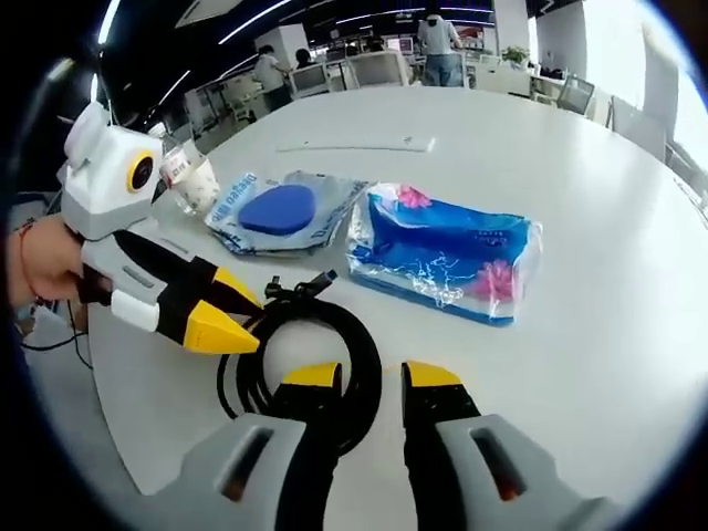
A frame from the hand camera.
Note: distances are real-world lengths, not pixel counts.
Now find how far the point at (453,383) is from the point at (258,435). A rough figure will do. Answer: 7 cm
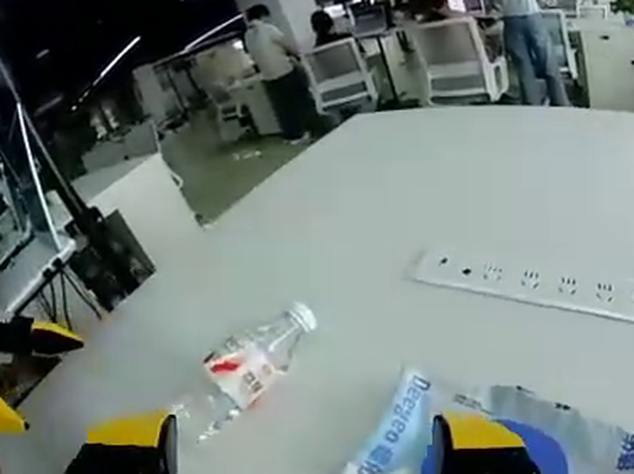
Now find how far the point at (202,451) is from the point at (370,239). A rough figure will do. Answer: 33 cm
